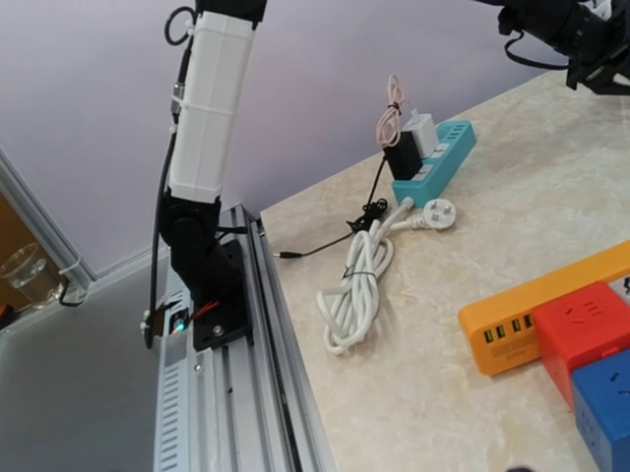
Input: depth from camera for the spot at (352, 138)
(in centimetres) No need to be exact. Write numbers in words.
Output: Eighty centimetres
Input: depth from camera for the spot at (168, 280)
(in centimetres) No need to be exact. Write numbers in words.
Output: Seventy-one centimetres
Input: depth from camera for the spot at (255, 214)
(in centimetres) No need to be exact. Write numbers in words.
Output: Eighty-two centimetres
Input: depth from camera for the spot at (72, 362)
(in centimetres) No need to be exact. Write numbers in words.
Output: Sixty-three centimetres
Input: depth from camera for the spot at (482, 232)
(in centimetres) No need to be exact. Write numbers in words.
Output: Fifty-one centimetres
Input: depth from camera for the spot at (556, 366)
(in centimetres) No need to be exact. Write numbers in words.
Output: Thirty-one centimetres
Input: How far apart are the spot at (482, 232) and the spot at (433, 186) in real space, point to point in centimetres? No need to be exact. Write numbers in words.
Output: Ten centimetres
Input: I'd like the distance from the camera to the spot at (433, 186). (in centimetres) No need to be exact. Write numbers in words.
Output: Fifty-nine centimetres
